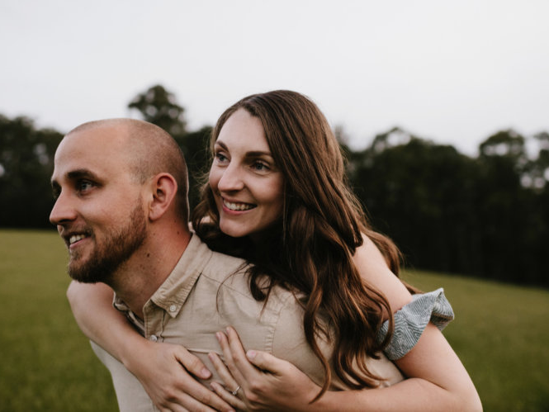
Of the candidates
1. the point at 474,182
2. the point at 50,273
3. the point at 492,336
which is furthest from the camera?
the point at 474,182

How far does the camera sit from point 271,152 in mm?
2611

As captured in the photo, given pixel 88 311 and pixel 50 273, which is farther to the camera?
pixel 50 273

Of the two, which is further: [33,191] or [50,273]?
[33,191]

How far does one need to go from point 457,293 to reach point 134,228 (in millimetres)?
20749

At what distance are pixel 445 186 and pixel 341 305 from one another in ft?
130

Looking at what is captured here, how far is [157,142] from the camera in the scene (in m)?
2.58

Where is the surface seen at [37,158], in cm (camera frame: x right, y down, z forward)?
(-2873, -581, 5150)

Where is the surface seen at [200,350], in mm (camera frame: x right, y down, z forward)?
(-410, 796, 2355)

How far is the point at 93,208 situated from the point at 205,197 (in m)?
1.19

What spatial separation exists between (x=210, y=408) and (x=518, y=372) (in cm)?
912

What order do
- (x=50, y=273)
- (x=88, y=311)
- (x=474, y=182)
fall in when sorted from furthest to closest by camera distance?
(x=474, y=182), (x=50, y=273), (x=88, y=311)

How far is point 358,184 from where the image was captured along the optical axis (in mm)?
35338

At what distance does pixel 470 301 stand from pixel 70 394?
658 inches

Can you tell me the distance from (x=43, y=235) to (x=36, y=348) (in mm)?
31272

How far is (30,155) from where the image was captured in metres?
51.5

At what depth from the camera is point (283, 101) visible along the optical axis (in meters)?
2.75

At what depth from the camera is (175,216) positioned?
2.60 m

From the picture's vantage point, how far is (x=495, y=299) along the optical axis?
65.4ft

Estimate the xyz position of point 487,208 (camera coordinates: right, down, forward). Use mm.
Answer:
(17985, 207, 36521)

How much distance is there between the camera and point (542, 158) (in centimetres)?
3477

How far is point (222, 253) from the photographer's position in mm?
2784

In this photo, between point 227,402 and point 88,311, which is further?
point 88,311
